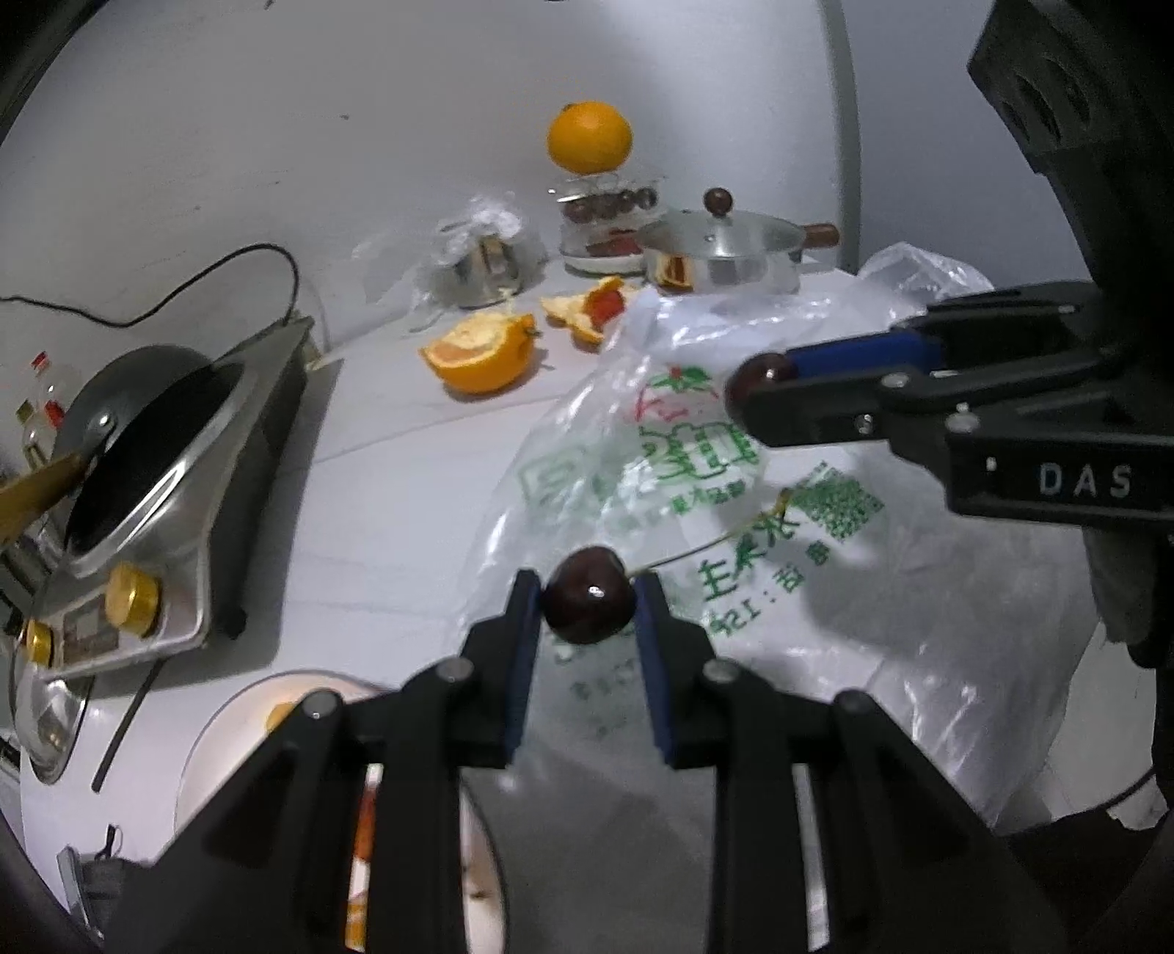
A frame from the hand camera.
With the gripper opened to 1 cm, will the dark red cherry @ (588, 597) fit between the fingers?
No
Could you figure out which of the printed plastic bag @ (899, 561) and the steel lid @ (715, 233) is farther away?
steel lid
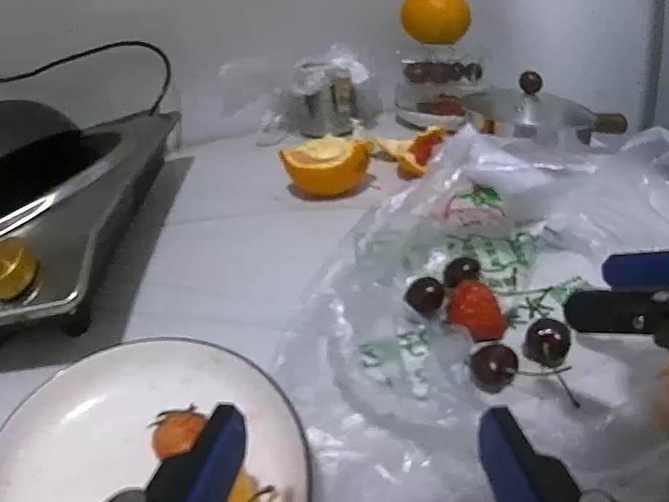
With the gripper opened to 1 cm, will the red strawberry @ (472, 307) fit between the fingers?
No
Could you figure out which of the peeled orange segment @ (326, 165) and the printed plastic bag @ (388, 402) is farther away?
peeled orange segment
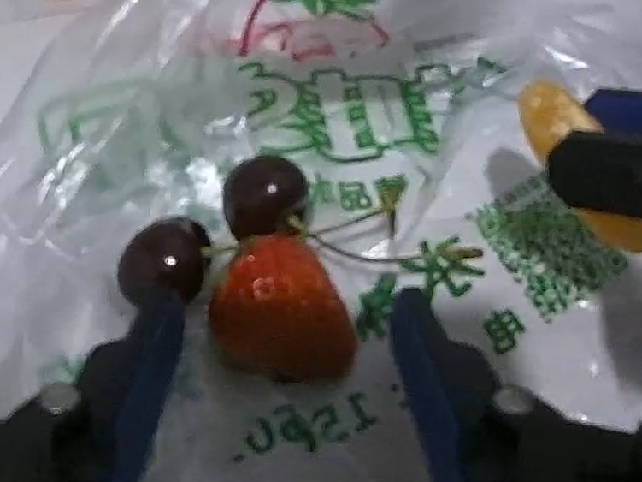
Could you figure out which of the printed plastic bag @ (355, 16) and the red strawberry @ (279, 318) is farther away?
printed plastic bag
